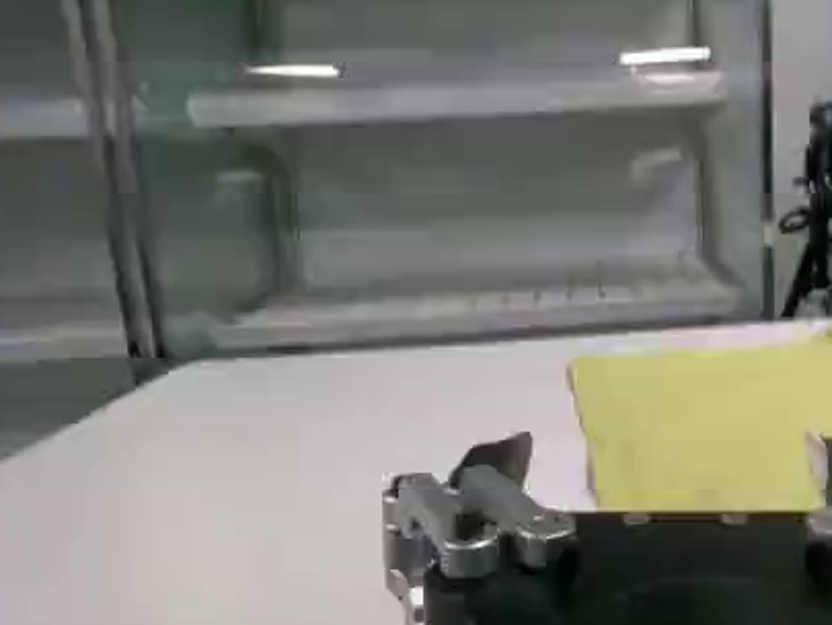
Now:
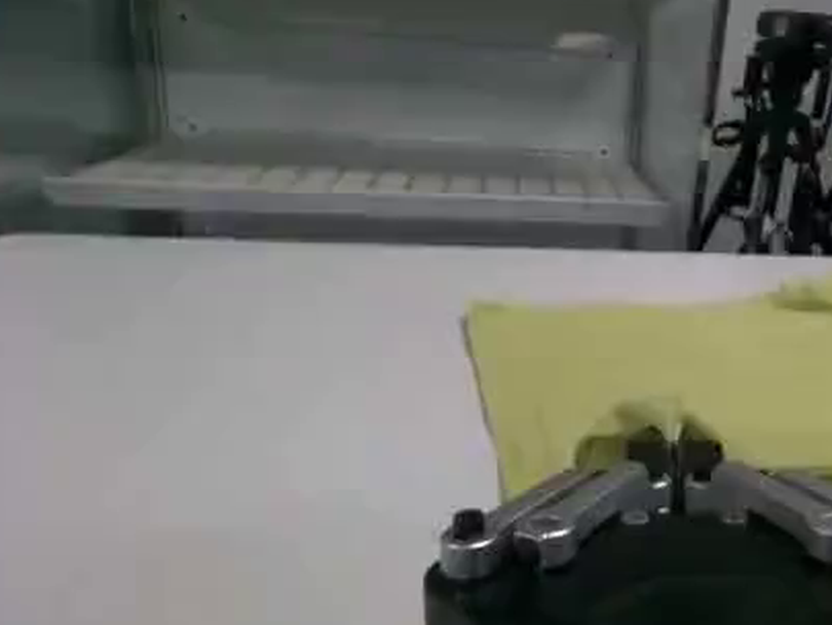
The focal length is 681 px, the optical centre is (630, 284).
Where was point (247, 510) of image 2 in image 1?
[384, 542]
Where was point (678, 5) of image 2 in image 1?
[731, 111]
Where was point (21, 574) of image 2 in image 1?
[228, 588]
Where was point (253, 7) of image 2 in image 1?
[369, 168]
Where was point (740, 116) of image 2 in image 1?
[805, 202]
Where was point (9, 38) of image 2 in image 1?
[190, 219]
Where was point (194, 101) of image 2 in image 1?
[324, 252]
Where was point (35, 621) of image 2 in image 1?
[241, 616]
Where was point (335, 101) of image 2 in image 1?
[439, 238]
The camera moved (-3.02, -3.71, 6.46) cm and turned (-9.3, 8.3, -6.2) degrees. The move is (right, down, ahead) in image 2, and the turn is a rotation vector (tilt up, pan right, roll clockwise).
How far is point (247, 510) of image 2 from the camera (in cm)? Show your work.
Match in image 1: (384, 542)
Lens distortion: small
Without the rotation = (384, 542) rotated by (9.3, -8.3, 6.2) degrees = (258, 401)
Shift in y = 401 − 510 = -109 px
Pixels from centre = 401 − 284 = 117 px
Depth = (focal length × move down − pixels from centre × move ahead) ÷ shift = (681 × (-3.71) − 117 × 6.46) ÷ (-109) = (-2526.51 − 755.82) ÷ (-109) = -3282.33 ÷ (-109) = 30.1 cm
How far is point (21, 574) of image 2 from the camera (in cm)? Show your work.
Match in image 1: (228, 588)
Lens distortion: small
Without the rotation = (228, 588) rotated by (9.3, -8.3, 6.2) degrees = (82, 436)
Shift in y = 436 − 574 = -138 px
Pixels from centre = 436 − 284 = 152 px
Depth = (focal length × move down − pixels from centre × move ahead) ÷ shift = (681 × (-3.71) − 152 × 6.46) ÷ (-138) = (-2526.51 − 981.92) ÷ (-138) = -3508.43 ÷ (-138) = 25.4 cm
